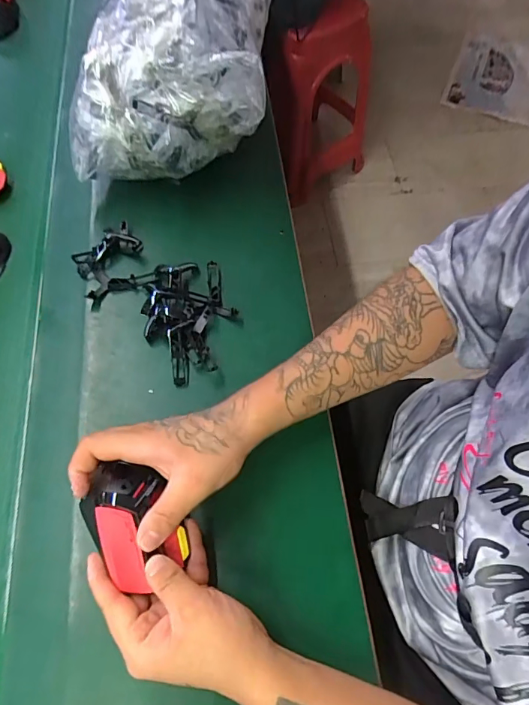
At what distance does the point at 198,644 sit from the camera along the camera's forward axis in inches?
11.14

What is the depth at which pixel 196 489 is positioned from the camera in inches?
13.04

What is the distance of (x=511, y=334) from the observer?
342 mm

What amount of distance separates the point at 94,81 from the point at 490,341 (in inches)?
18.52

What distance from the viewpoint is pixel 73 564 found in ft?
1.223

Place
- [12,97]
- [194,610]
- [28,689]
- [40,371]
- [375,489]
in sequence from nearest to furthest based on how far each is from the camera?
[194,610]
[28,689]
[40,371]
[375,489]
[12,97]

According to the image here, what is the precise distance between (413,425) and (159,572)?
0.338m

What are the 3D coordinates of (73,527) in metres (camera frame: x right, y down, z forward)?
(-0.172, 0.160, 0.390)

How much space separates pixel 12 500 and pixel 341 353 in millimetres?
333

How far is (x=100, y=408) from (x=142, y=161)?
0.284 meters

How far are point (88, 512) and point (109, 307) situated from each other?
0.233m

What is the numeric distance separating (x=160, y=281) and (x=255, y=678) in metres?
0.401

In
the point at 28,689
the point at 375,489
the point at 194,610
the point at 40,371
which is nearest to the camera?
the point at 194,610

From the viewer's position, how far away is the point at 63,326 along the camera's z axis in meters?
0.491

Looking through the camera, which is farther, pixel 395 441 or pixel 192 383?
pixel 395 441

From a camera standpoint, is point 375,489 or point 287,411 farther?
point 375,489

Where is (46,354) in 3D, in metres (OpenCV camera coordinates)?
(-0.227, 0.005, 0.473)

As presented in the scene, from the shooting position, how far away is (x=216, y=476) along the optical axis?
0.341m

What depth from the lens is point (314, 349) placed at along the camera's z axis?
398 mm

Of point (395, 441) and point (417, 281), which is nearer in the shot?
point (417, 281)

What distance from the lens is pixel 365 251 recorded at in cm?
143.9

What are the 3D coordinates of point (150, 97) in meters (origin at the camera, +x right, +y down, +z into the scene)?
(-0.114, -0.252, 0.488)

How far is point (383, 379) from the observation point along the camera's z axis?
1.357ft
